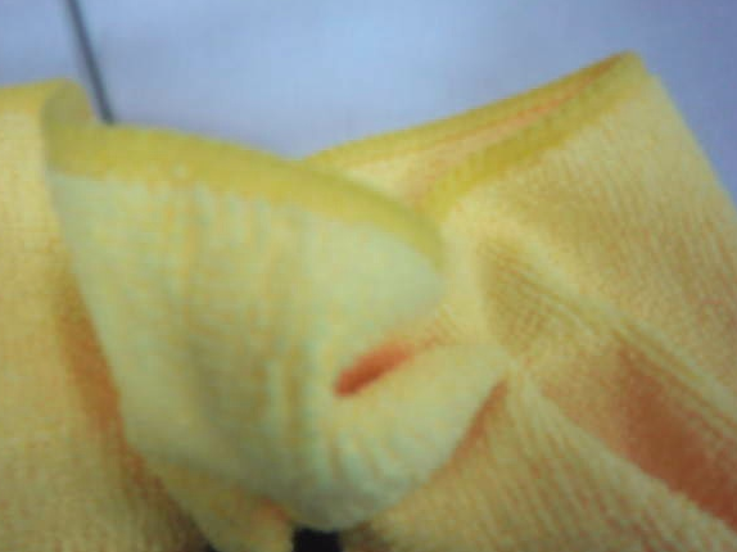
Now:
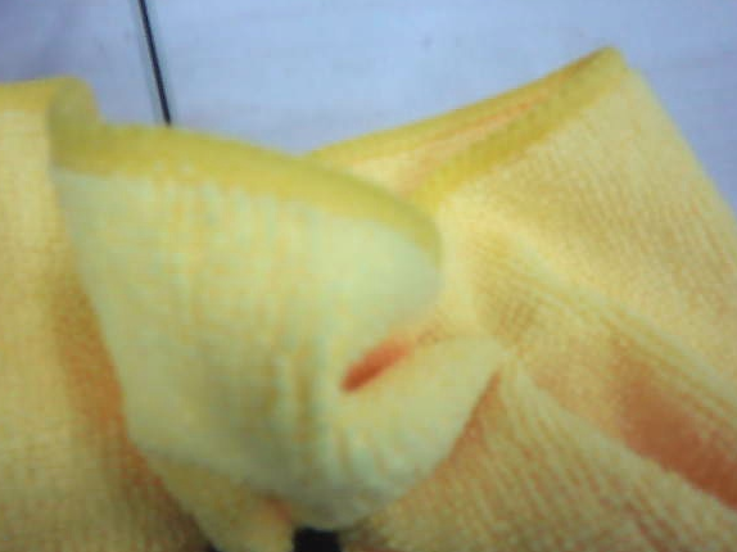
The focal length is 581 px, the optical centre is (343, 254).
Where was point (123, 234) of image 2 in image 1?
moved
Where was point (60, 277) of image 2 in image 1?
moved
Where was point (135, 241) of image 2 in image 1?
moved
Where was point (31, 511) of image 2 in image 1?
moved
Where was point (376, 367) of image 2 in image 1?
moved
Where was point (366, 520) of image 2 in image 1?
moved
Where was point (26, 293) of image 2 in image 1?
moved
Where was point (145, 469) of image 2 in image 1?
moved
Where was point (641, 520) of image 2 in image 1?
moved
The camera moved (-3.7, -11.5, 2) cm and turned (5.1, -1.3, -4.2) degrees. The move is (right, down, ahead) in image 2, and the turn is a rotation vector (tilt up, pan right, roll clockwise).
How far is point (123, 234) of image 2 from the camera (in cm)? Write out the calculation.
Same point in image 1: it moved, so can't triangulate
Depth by eye ≈ 8.2 cm
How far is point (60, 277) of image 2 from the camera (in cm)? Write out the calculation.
Same point in image 1: it moved, so can't triangulate
Depth by eye ≈ 10.1 cm
